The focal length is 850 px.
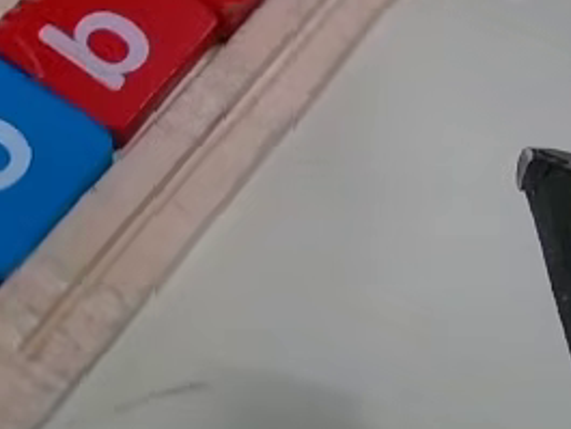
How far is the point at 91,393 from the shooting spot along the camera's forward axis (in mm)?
133

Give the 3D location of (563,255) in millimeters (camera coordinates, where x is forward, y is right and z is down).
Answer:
(99, 30, 4)

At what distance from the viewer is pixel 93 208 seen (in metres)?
0.143

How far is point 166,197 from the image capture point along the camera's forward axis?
147 millimetres

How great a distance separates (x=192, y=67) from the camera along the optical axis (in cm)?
15.7

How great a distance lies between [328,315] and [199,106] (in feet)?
0.142

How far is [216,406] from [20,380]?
0.031 meters

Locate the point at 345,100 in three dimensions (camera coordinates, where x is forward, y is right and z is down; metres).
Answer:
(0.162, 0.011, -0.022)

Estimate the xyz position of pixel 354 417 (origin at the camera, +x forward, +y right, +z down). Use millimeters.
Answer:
(139, 10, 31)

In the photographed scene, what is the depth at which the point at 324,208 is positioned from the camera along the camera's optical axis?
0.153 meters

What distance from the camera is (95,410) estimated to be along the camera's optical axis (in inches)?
5.22

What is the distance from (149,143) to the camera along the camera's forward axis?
0.150 meters

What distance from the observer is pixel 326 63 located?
16.4 centimetres

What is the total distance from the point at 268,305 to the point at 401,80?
0.052 metres

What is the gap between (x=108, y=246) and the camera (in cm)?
14.2

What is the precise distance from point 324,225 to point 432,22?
0.163 feet

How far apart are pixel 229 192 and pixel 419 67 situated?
0.046 metres
